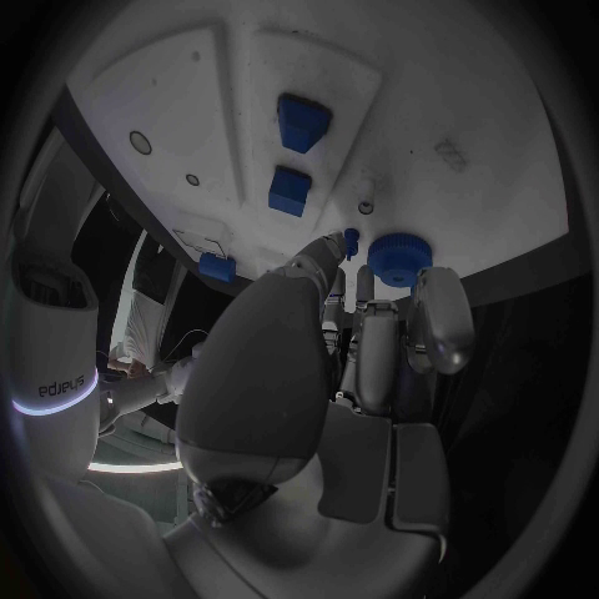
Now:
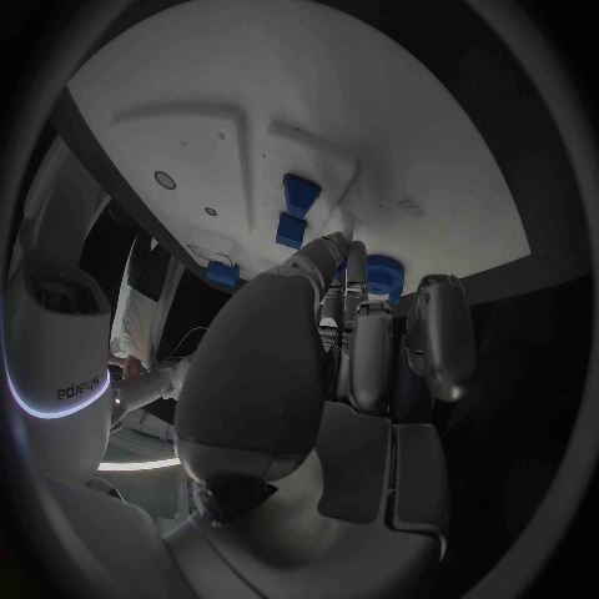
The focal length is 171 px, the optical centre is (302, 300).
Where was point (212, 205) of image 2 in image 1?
[193, 170]
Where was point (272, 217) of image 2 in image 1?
[265, 174]
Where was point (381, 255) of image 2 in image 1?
[405, 232]
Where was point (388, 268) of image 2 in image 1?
[415, 250]
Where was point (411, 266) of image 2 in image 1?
[440, 247]
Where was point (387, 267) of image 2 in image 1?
[414, 248]
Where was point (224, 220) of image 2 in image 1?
[208, 190]
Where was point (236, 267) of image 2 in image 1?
[231, 260]
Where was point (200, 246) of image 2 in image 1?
[186, 230]
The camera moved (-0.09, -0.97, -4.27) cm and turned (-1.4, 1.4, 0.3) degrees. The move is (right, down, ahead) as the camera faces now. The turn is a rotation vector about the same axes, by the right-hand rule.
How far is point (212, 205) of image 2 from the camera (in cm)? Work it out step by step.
Match in image 1: (193, 170)
Lens distortion: too large to triangulate
Depth ≈ 13.7 cm
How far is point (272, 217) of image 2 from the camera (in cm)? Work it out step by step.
Match in image 1: (265, 174)
Lens distortion: too large to triangulate
Depth ≈ 13.9 cm
